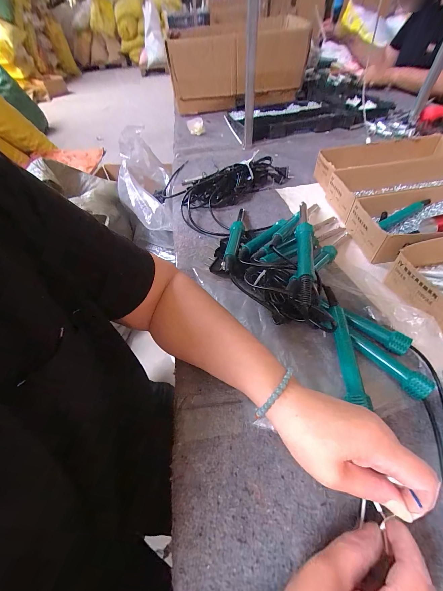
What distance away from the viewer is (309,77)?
1120 mm

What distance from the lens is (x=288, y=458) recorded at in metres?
0.231

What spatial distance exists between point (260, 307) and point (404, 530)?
0.235 meters

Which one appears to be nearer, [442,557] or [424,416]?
[442,557]

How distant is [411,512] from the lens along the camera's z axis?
6.61 inches

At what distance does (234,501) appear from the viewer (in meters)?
0.212

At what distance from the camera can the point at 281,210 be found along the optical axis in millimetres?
497

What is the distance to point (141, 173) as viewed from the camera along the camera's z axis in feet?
2.502

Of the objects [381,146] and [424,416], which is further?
[381,146]

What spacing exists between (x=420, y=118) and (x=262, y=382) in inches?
36.21

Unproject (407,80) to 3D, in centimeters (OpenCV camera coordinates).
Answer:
(75.6, -87.5, 98.2)

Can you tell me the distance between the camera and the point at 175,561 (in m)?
0.193

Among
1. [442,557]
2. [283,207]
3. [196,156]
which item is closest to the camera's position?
[442,557]

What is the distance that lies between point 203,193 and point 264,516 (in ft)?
1.700

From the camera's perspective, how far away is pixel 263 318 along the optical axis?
1.086 feet

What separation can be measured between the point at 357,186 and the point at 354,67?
229.5cm

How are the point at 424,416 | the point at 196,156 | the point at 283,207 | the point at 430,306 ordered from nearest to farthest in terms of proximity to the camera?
the point at 424,416 < the point at 430,306 < the point at 283,207 < the point at 196,156

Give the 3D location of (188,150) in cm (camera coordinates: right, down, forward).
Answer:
(-10.1, -44.1, 73.6)

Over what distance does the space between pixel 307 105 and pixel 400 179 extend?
56.8 centimetres

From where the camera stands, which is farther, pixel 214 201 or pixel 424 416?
pixel 214 201

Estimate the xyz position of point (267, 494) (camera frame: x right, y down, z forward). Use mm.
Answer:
(40, 177, 214)

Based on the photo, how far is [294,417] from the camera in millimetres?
194

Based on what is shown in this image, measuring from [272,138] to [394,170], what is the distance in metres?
0.378
